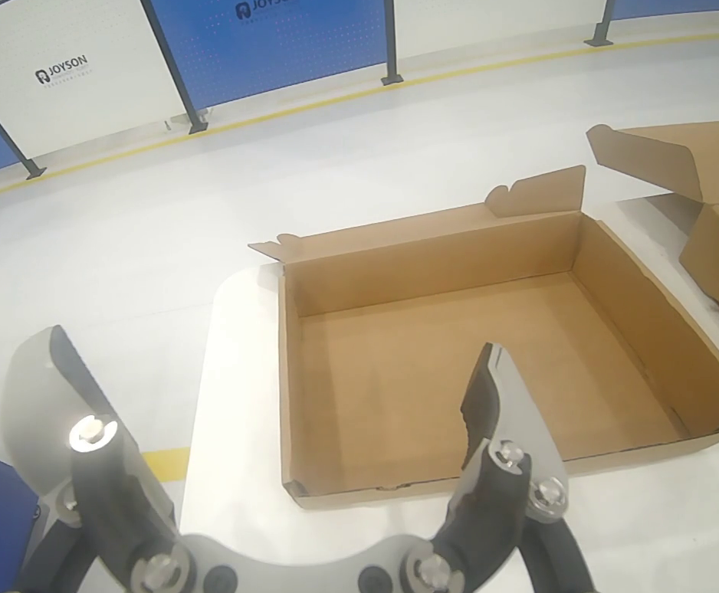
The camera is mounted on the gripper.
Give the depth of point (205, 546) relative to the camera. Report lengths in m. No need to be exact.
0.06 meters

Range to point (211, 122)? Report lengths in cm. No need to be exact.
281 centimeters

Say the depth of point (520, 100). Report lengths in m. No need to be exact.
2.33 meters

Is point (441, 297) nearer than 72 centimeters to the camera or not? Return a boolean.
True

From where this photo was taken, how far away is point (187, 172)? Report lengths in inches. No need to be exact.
90 inches

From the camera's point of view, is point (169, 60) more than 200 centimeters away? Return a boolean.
True

